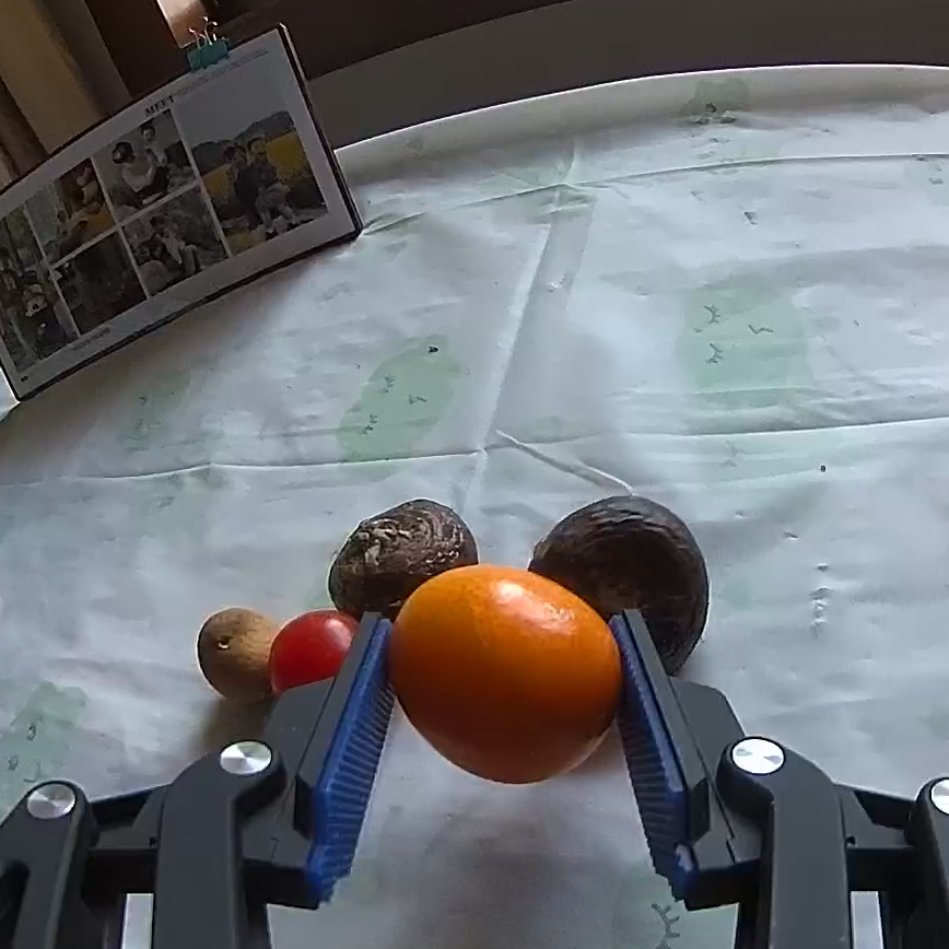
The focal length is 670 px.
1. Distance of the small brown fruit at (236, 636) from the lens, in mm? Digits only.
159
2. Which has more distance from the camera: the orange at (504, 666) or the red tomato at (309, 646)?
red tomato
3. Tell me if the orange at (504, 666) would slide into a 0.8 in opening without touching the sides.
no
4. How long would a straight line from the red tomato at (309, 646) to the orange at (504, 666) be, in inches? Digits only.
2.6
